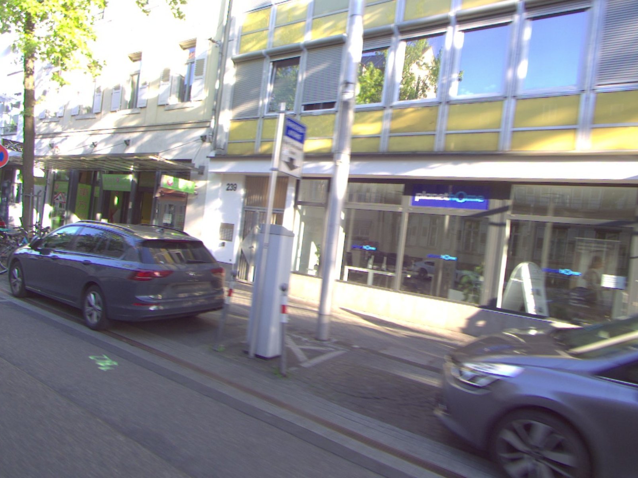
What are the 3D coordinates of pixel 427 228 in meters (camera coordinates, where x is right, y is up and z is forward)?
(4.04, 0.37, 14.42)

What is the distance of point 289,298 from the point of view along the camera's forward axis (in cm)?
466

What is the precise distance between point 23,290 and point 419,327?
24.2ft

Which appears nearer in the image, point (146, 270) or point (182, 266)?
point (146, 270)

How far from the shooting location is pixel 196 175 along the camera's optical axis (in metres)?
12.6

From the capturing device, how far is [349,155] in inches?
248

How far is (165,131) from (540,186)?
37.7 feet

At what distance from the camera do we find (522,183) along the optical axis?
747 cm

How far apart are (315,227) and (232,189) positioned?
8.85ft

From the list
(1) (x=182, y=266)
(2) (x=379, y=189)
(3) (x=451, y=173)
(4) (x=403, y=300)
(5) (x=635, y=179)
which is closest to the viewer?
(1) (x=182, y=266)

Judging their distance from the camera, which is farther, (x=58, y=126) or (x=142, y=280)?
(x=58, y=126)

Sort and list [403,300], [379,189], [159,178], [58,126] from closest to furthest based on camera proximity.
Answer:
[403,300], [379,189], [159,178], [58,126]

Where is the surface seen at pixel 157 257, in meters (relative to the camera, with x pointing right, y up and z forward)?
(-2.21, -0.24, 5.49)

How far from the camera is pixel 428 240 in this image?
1441 centimetres

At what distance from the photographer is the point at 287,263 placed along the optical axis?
515 cm

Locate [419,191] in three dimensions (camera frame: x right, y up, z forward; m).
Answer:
(2.24, 1.00, 8.65)

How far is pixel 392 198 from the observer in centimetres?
1241

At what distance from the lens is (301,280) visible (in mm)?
10150

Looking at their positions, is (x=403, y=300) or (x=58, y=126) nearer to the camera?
(x=403, y=300)

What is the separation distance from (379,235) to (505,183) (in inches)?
276

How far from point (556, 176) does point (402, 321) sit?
13.3ft

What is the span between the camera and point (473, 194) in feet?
26.3

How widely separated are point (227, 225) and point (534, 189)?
26.7 ft
